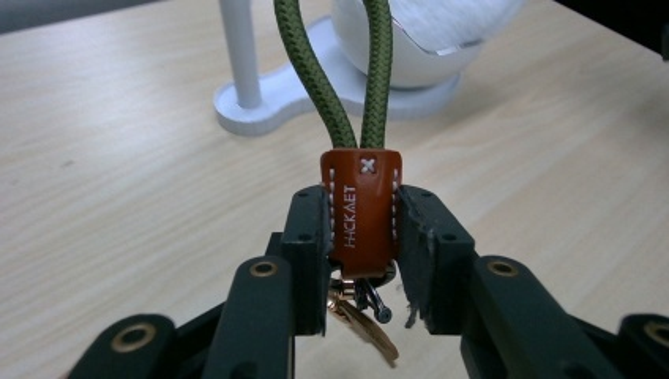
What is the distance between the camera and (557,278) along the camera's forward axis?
0.23 metres

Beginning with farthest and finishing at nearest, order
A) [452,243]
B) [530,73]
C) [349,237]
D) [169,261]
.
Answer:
[530,73]
[169,261]
[349,237]
[452,243]

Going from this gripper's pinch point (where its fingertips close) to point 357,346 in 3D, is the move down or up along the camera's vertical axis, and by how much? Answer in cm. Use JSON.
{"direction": "down", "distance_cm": 8.2}

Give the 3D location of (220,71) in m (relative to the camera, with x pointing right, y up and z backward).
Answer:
(-0.109, 0.112, -0.323)

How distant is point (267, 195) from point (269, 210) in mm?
13

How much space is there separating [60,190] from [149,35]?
0.19 metres

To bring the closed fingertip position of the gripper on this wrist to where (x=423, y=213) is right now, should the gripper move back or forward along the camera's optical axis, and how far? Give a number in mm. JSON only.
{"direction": "back", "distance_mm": 26}

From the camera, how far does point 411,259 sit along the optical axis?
91mm

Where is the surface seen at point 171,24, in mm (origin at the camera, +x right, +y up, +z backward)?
(-173, 174, -359)

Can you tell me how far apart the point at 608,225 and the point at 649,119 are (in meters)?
0.17

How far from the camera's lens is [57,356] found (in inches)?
7.02

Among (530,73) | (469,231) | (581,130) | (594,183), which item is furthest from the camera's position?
(530,73)

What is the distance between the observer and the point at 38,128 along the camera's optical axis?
0.26m

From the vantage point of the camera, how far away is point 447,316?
3.13 inches

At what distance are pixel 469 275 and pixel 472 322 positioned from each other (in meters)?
0.01

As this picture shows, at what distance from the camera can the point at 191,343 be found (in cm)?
6.6

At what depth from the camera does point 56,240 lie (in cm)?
21.4

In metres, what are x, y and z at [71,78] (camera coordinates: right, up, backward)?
(-0.232, 0.098, -0.299)

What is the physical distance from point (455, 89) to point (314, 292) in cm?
30.3

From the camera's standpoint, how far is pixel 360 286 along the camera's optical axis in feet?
0.35

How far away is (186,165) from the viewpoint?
0.26 metres

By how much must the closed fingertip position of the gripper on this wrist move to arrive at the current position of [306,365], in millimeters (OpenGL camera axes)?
(-25, -88, -73)

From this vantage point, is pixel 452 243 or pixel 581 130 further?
pixel 581 130

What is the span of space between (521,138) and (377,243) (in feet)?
0.89

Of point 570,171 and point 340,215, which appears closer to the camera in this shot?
point 340,215

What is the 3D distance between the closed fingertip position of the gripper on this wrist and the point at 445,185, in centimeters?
17.5

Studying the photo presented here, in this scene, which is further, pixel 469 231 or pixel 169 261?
pixel 469 231
